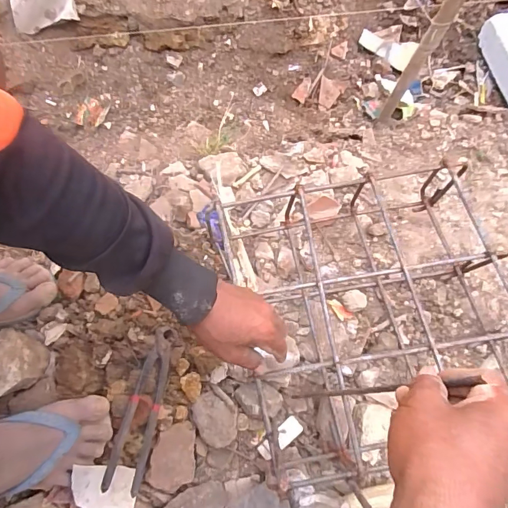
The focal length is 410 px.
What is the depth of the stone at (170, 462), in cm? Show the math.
Opposite edges: (183, 421), (166, 494)
Physical span ≈ 11.0 cm
Span in the image = √((183 − 166)² + (494 − 421)²) = 75 px
Depth = focal length × physical span / span in the image = 410 × 11.0 / 75 = 60.1 cm
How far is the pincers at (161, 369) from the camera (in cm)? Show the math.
Opposite edges: (164, 331), (101, 492)
Physical span ≈ 24.8 cm
Span in the image = √((164 − 101)² + (492 − 331)²) = 173 px
Depth = focal length × physical span / span in the image = 410 × 24.8 / 173 = 58.8 cm
